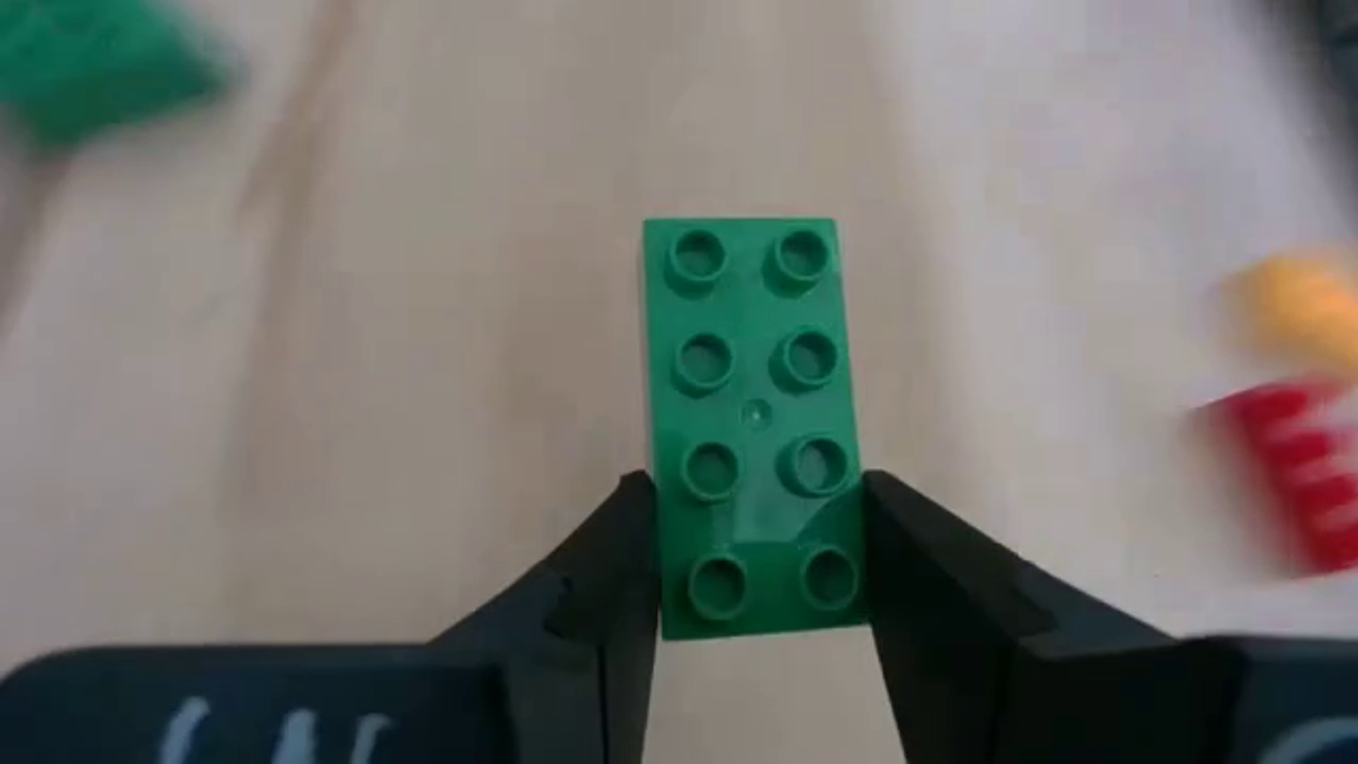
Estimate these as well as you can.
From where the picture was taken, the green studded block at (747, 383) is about 96 millimetres away.
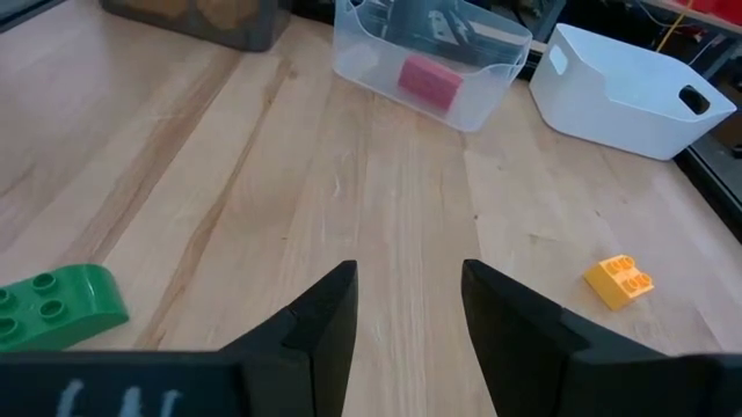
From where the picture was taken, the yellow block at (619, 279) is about 257 millimetres away.
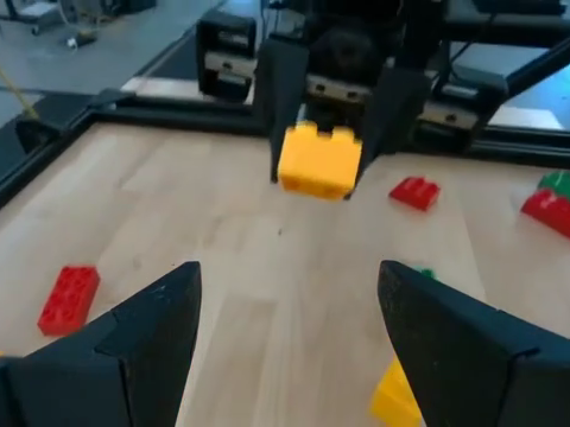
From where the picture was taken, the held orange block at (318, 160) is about 174 millimetres away.
